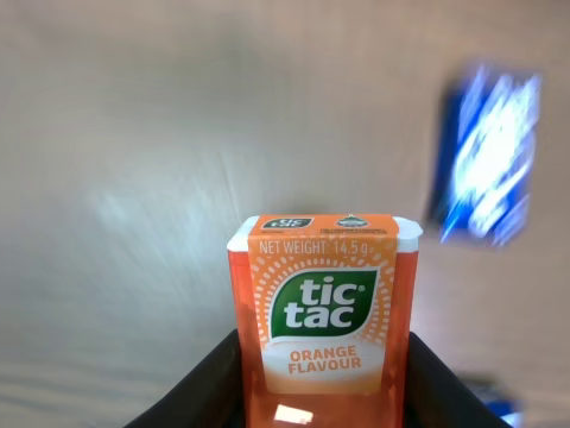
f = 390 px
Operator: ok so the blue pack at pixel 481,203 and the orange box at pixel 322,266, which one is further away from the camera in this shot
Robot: The blue pack
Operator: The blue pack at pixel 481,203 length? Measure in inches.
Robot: ~4.1 in
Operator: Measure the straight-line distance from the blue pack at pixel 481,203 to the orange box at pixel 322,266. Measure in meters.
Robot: ~0.175 m
